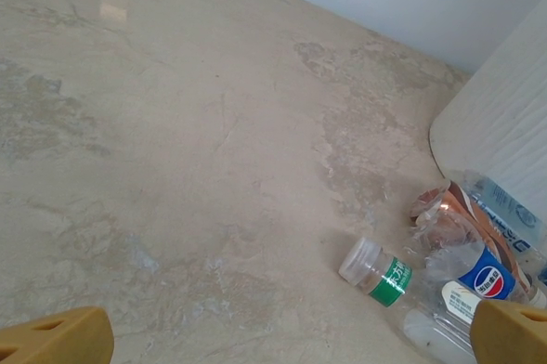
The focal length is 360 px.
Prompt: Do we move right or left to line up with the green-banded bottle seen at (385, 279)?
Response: That's right.

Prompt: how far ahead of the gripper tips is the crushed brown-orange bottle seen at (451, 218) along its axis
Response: Roughly 228 mm.

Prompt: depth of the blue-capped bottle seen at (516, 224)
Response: 383 mm.

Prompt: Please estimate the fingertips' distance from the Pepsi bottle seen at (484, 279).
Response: Around 275 mm, I'd say.

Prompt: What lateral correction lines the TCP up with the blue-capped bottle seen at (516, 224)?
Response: Estimate: 245 mm right.

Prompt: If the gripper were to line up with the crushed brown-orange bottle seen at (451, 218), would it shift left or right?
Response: Should be right.

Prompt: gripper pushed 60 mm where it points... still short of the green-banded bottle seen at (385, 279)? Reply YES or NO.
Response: YES

